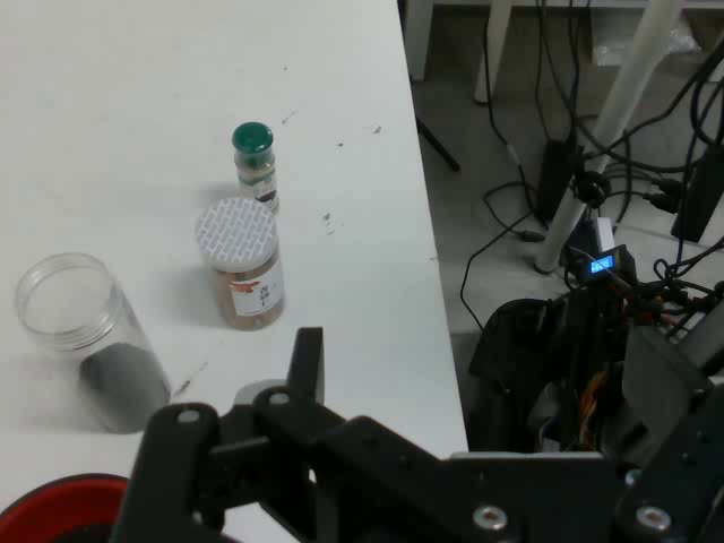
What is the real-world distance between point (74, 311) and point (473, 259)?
3.403ft

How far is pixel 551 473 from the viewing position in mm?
114

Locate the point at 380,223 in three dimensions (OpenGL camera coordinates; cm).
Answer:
(1.8, 4.8, -69.1)

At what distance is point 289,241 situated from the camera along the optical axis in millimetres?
676

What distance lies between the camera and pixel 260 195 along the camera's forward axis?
65.5cm

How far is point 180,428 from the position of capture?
0.417 ft

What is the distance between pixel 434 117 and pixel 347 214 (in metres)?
0.970

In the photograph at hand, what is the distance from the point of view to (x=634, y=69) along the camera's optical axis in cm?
87.3

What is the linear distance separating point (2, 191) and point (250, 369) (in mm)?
323

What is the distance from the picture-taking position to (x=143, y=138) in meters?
0.737

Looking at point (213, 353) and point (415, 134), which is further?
point (415, 134)

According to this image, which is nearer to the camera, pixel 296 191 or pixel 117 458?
pixel 117 458

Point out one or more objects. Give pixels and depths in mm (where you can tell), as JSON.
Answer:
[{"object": "green-capped bottle", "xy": [252, 164], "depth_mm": 621}, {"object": "white-lidded jar", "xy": [240, 264], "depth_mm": 526}, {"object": "clear jar", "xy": [91, 338]}]

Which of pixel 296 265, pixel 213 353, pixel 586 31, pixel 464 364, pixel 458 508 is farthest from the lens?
pixel 586 31

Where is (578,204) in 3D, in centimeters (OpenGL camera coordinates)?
(35.8, 11.2, -114.5)

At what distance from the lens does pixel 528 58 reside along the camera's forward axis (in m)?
1.687

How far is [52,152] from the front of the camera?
2.371 feet

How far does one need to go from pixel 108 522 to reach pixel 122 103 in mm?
453
